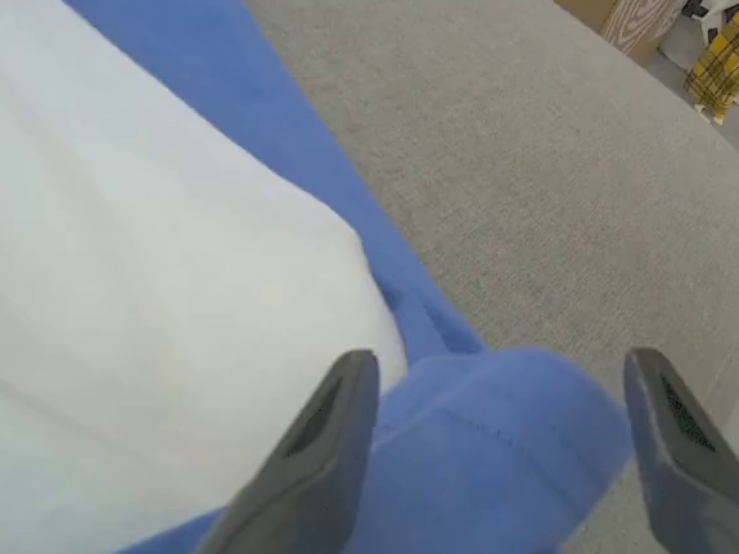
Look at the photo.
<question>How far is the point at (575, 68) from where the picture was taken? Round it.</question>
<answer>I'd estimate 14 in.</answer>
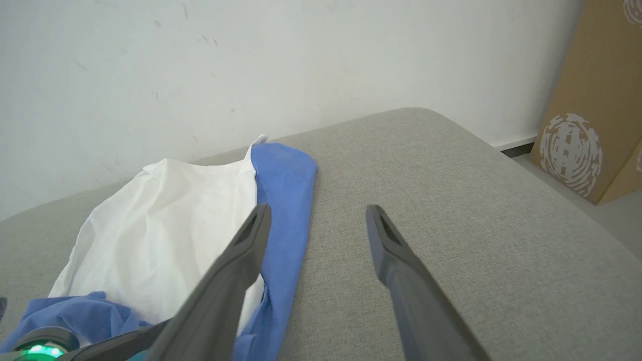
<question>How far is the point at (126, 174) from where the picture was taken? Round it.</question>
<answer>I'd estimate 27 in.</answer>
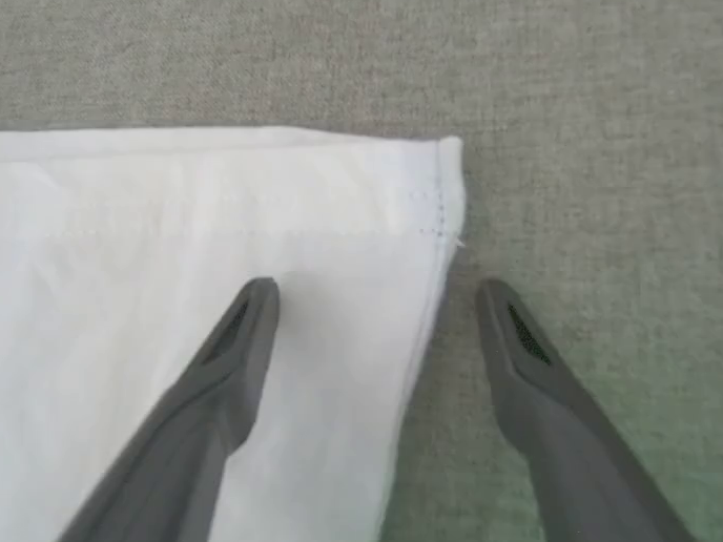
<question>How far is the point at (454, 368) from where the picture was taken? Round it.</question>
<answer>I'd estimate 5 in.</answer>
